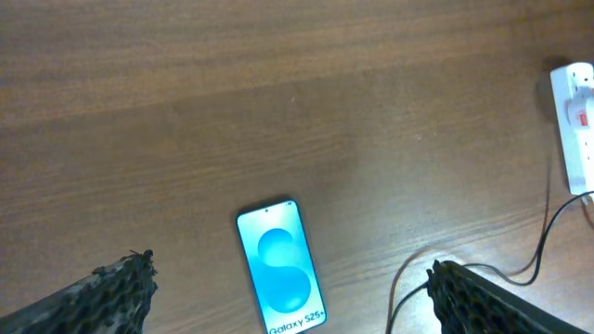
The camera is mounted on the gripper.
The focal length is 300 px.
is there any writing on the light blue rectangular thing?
yes, there's dark lettering near its bottom end.

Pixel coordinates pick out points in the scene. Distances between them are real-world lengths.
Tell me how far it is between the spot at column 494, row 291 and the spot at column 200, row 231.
About 0.313 m.

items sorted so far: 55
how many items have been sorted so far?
55 items

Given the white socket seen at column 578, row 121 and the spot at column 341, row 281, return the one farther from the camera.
The white socket seen at column 578, row 121.

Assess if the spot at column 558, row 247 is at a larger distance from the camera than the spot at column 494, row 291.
Yes.

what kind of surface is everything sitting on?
a brown wood-grain surface

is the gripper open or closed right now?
it's open, with a wide gap between the two dark fingers.

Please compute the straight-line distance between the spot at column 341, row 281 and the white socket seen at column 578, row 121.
About 0.427 m.

